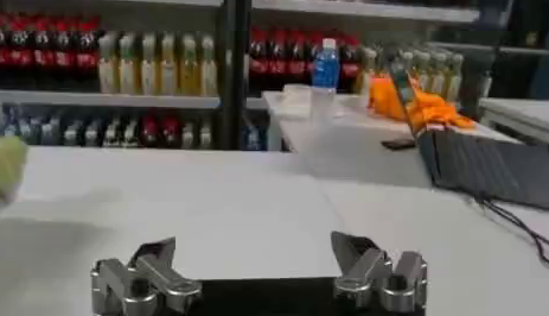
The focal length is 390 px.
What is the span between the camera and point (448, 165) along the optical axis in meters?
0.77

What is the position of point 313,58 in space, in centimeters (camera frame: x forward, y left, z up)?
(150.6, -14.6, 37.4)

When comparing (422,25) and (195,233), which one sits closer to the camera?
(195,233)

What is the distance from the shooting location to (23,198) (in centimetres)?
52.6

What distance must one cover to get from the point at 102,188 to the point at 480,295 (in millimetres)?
512

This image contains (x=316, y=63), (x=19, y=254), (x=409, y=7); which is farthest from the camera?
(x=409, y=7)

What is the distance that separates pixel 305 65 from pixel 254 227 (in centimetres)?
109.4

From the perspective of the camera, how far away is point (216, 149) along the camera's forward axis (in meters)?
1.55

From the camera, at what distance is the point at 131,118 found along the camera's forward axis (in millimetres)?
1606

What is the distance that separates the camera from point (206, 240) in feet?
1.57

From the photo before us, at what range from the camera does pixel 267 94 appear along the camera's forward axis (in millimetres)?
1308

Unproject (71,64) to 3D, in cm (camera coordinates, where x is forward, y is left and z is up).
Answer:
(133.1, 71.3, 32.7)

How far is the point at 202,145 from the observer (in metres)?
1.51

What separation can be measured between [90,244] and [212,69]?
1.08 meters

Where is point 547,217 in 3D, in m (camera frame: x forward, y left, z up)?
(0.628, -0.418, -0.092)

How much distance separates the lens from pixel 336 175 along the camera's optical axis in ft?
2.34

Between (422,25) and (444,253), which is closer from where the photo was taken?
(444,253)

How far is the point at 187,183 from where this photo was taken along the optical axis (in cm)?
62.2

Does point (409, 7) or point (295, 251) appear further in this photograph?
point (409, 7)

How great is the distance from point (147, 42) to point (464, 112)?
1.26 m

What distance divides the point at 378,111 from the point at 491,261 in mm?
707

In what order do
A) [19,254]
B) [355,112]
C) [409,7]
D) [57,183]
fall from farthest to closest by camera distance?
[409,7] > [355,112] > [57,183] > [19,254]

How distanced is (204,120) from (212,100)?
20.1cm
